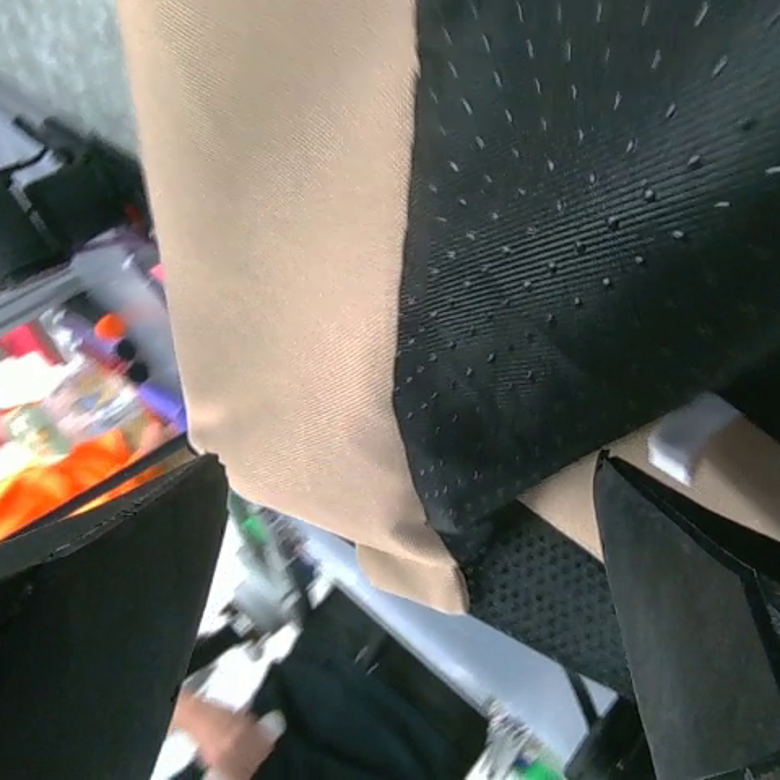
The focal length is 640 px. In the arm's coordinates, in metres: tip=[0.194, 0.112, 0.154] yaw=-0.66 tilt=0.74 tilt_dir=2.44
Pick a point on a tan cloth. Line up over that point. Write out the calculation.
Tan cloth: pixel (275, 106)
Where the gripper would land: (450, 430)
Error right in the image ≈ -0.063 m
Error up in the image ≈ 0.058 m
Image right, in the arm's axes = (cos(yaw), sin(yaw)) = (cos(-0.66), sin(-0.66)) = (0.790, -0.613)
Image up, in the arm's axes = (-sin(yaw), cos(yaw)) = (0.613, 0.790)
Move = error right × image right + error up × image up = -0.063 × (0.790, -0.613) + 0.058 × (0.613, 0.790) = (-0.014, 0.084) m
Goal = tip + move = (0.194, 0.112) + (-0.014, 0.084) = (0.180, 0.196) m
Length of the move = √((-0.014)² + 0.084²) = 0.085 m
Lined up before moving (within 0.02 m)? 0.085 ≥ 0.02, so no
